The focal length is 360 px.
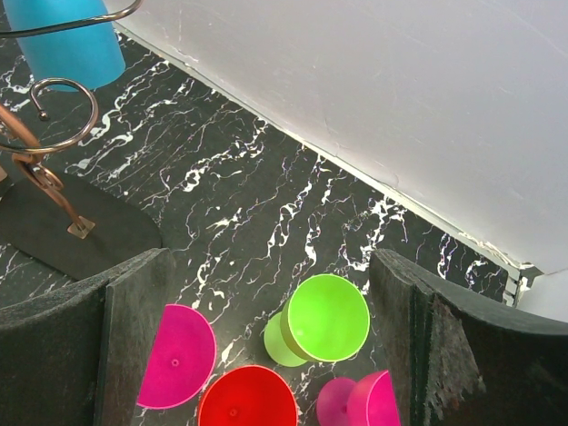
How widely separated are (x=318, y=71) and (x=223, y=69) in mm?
194

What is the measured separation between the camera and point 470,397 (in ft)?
0.237

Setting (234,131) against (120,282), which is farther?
(234,131)

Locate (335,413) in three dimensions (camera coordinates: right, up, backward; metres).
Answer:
(0.066, -0.256, -0.451)

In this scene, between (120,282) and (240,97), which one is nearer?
(120,282)

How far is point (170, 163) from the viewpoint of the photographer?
56.8cm

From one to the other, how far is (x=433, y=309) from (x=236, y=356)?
420mm

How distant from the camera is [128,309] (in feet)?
0.357

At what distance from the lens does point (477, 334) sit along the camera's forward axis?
2.75 inches

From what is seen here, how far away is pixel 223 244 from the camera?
1.731ft

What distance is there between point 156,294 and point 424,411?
97mm

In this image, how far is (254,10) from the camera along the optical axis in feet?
1.765

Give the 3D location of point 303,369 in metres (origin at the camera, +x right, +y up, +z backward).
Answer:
(0.027, -0.209, -0.475)

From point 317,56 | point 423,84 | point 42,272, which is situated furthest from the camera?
point 317,56

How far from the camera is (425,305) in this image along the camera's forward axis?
0.094 meters

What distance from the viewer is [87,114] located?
57.4 cm

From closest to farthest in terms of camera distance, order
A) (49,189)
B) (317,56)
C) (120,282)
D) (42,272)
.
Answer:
(120,282), (49,189), (42,272), (317,56)

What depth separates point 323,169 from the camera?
0.630 meters

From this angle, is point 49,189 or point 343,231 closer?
point 49,189

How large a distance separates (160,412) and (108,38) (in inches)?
15.95

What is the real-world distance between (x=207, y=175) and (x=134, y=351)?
0.477 metres

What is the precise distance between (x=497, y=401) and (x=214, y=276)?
46.3 centimetres

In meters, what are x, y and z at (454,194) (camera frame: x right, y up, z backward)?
(0.294, 0.031, -0.610)
